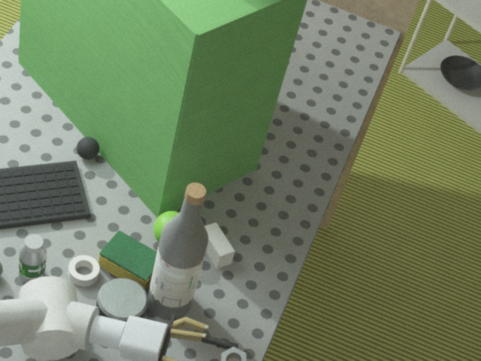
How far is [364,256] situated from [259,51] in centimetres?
126.7

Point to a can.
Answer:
(122,299)

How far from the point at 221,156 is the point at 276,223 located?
16.9 cm

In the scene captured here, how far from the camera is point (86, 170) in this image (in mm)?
1993

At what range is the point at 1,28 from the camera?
3.23 meters

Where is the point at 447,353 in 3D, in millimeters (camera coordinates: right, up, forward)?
(535, -446, 2766)

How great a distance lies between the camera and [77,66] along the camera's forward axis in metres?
1.95

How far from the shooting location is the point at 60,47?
1971 millimetres

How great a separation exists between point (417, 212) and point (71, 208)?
1411 mm

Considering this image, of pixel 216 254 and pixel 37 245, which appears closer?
pixel 37 245

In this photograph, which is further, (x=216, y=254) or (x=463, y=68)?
(x=463, y=68)

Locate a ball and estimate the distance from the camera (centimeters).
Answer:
(88, 148), 197.9 centimeters

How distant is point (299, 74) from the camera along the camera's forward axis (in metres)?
2.27

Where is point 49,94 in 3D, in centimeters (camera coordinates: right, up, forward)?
(-37.1, 16.8, 208.7)

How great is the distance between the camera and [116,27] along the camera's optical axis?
70.26 inches

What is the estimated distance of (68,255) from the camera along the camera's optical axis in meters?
1.86

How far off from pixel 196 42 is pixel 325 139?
0.60 m

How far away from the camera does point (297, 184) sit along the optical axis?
2.07 m
